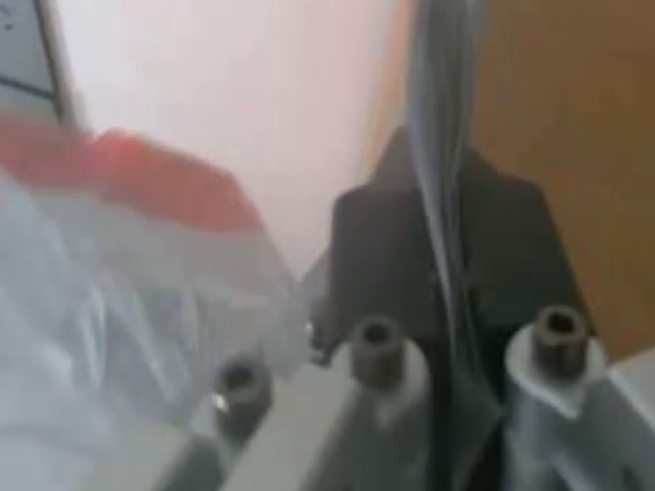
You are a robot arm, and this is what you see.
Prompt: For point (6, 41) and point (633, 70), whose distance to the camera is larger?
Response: point (6, 41)

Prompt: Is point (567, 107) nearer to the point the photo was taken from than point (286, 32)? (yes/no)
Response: yes

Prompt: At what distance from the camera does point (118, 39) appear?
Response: 47.4 cm

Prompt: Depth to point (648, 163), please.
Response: 18.3 cm

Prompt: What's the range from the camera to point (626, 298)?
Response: 16.6 cm

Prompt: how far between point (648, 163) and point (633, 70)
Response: 2.6 cm

